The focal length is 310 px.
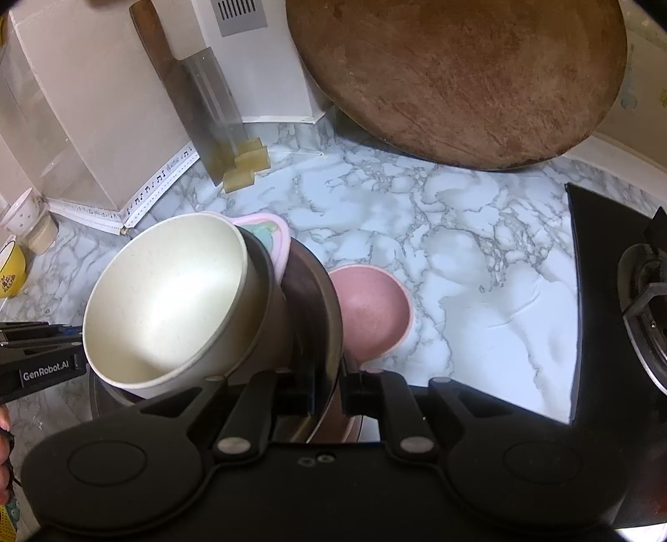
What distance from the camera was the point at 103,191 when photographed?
28.0cm

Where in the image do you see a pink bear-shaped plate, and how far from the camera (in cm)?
(371, 313), 21.9 cm

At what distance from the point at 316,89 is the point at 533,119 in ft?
0.91

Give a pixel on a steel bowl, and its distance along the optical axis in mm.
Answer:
[321,309], 146 mm

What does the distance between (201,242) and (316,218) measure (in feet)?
0.64

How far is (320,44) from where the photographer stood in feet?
0.91

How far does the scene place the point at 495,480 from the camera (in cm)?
4.2

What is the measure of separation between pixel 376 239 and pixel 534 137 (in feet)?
0.76

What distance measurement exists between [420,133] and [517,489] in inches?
15.14

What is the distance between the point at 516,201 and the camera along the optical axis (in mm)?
314

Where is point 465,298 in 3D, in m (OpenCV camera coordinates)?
(0.123, 0.013, 0.258)

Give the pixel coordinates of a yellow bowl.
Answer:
(11,271)

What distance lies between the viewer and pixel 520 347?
22.2cm

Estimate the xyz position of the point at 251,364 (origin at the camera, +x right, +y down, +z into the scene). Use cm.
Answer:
(-3.1, 3.3, 12.3)

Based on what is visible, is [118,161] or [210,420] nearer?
[210,420]

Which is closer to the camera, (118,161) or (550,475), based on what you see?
(550,475)

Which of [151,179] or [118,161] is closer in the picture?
[118,161]

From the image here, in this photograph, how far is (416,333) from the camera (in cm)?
24.8

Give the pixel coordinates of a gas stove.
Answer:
(625,334)

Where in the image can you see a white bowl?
(21,213)

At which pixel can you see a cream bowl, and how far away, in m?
(167, 300), 0.172 m

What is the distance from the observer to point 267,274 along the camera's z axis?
137 millimetres

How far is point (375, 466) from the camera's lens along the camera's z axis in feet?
0.17
